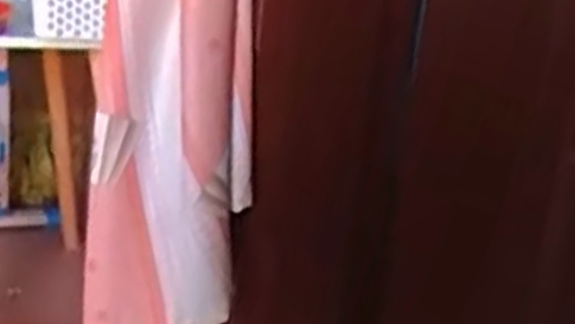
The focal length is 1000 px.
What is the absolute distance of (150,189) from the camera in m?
1.291

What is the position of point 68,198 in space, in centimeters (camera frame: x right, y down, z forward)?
(-50.8, 8.4, 231.7)

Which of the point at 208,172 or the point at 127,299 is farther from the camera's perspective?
the point at 127,299

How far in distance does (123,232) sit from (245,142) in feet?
0.690

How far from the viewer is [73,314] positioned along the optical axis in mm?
2383

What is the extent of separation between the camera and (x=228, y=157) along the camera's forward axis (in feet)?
4.057

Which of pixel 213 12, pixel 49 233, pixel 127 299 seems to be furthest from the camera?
pixel 49 233

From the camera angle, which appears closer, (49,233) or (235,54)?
(235,54)

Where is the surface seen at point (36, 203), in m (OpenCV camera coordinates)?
(-0.609, 0.100, 2.423)

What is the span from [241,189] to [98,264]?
9.04 inches

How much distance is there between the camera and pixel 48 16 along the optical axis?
4.135 feet

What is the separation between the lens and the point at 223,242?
1.293 m

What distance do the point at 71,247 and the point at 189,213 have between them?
119.2cm

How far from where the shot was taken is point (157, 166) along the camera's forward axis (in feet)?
4.153

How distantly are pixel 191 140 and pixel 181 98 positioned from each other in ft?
0.173

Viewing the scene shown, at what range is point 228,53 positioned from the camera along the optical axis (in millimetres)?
1219

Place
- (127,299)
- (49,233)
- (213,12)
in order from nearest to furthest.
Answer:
(213,12), (127,299), (49,233)

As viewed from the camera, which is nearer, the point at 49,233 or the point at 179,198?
the point at 179,198

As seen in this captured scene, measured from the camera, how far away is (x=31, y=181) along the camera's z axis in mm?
2428

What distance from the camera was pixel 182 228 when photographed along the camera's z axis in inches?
50.36

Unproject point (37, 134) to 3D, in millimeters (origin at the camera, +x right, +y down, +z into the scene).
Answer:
(-590, -65, 2370)

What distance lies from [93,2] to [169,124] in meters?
0.180

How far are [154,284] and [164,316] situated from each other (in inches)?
1.88
